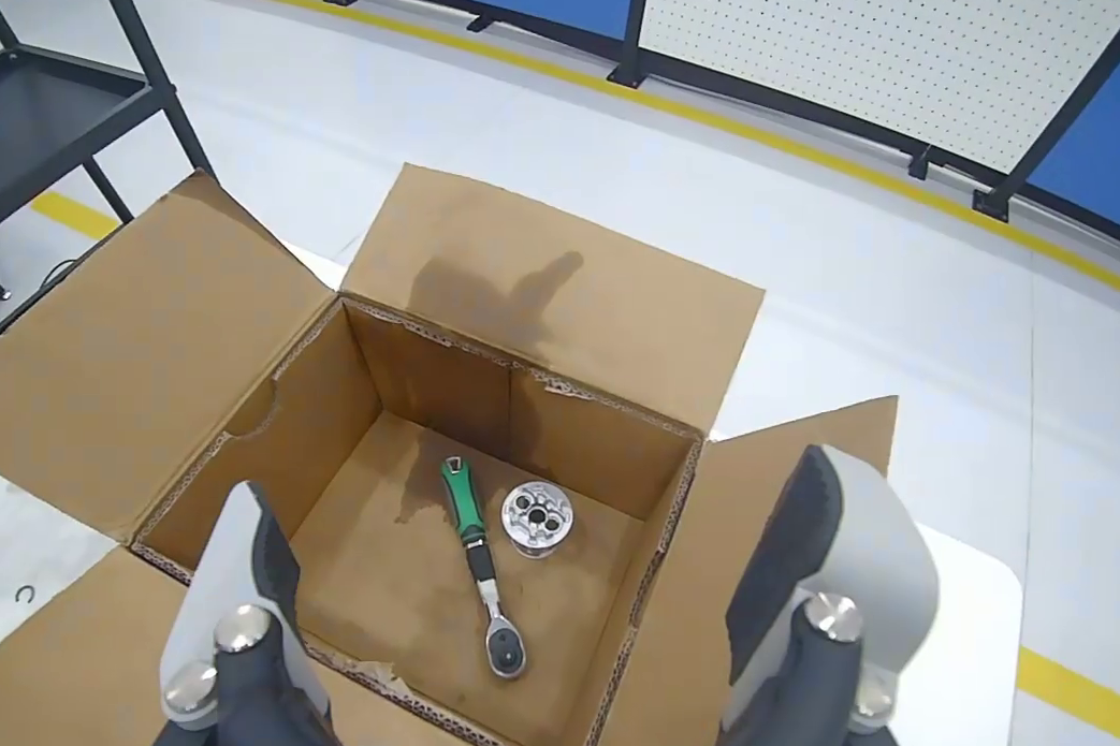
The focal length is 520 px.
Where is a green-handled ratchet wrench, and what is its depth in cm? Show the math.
Position in the image: (477, 568)
Opposite edges: (456, 456), (512, 677)
Size in pixels = √((512 - 456)² + (677 - 456)²) = 228 px
Physical size ≈ 19.2 cm
Distance = focal length × physical size / size in pixels = 520 × 19.2 / 228 = 43.8 cm
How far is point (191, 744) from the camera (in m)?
0.076
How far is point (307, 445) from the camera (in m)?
0.435
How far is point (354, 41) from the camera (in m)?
2.141
